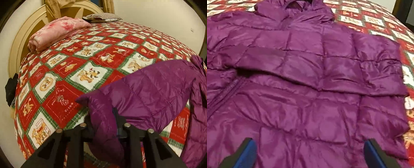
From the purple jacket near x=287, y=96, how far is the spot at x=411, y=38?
0.570 m.
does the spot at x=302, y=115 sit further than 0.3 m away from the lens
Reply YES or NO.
NO.
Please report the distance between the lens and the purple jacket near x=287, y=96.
0.174 m.
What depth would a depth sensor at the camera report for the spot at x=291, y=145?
0.134 m.
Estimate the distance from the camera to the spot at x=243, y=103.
0.155 m.
